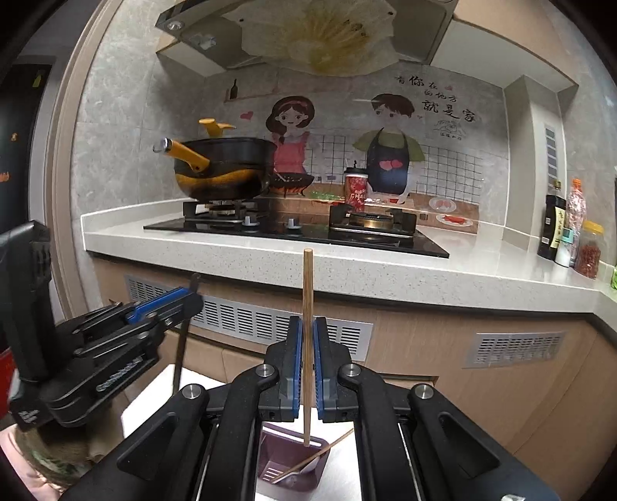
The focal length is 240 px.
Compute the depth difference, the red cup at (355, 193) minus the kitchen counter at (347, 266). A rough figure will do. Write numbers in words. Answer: forty-five centimetres
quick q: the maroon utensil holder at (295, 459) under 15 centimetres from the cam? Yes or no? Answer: no
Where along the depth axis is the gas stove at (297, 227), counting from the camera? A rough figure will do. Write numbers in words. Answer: forty-eight centimetres
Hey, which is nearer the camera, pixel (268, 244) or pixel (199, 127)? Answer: pixel (268, 244)
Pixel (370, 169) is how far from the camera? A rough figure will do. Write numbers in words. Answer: eighty-one centimetres
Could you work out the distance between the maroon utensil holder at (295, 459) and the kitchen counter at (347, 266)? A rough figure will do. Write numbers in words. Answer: thirty-one centimetres
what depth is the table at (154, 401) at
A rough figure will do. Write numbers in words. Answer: thirty-seven centimetres
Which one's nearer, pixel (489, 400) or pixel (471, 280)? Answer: pixel (471, 280)
